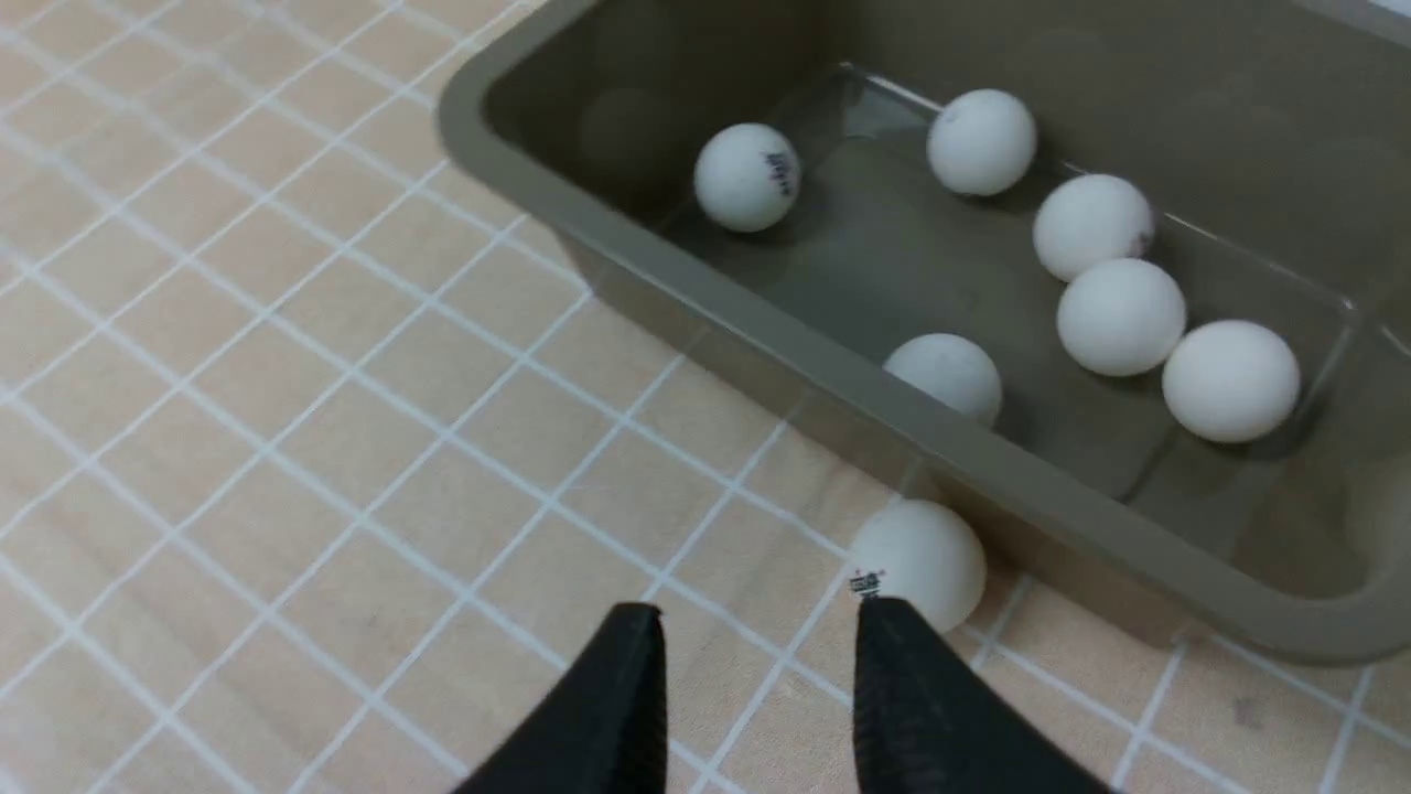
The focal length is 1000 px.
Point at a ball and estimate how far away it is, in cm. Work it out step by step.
Position in the image: (1231, 365)
Opposite edges: (1230, 320), (1230, 442)
Span in the image = 442 - 320 = 122 px
Physical span ≈ 3.9 cm
Distance = focal length * physical span / span in the image = 1000 * 3.9 / 122 = 32.0 cm
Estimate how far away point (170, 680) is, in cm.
30.6
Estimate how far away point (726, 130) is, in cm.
38.2
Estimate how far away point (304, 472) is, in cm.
34.6
